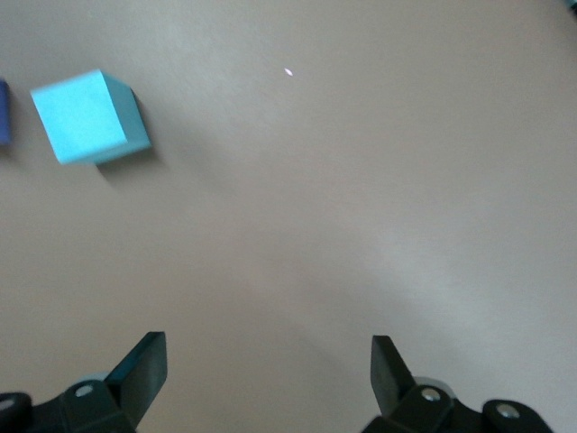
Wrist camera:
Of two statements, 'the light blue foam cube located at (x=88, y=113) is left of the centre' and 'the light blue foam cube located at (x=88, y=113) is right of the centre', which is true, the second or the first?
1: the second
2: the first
2
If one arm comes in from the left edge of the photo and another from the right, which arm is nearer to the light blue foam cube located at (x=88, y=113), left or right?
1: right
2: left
2
